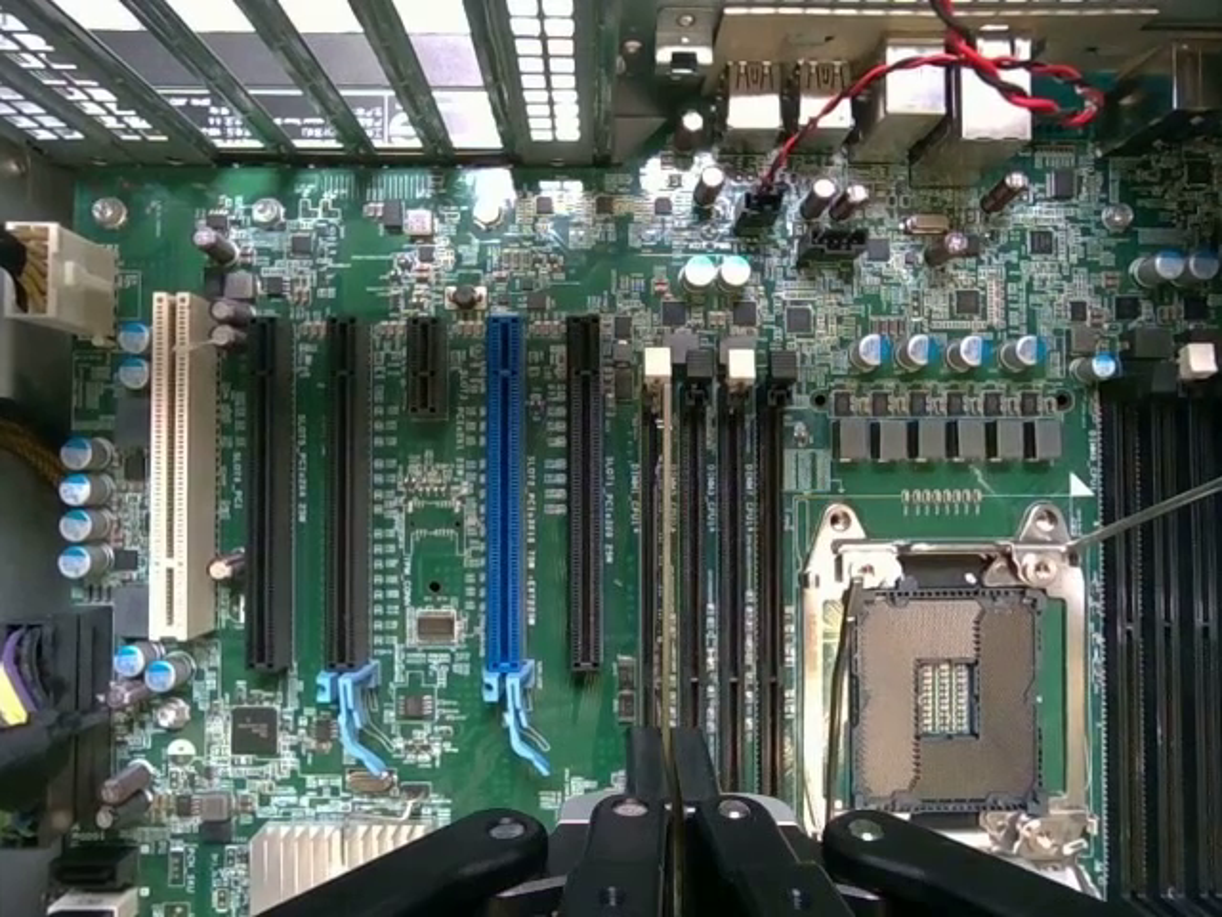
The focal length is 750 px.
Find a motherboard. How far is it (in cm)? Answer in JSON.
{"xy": [493, 469], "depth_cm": 19.2}
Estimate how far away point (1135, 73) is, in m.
0.189
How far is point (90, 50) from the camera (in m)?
0.151
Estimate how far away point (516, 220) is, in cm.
20.2
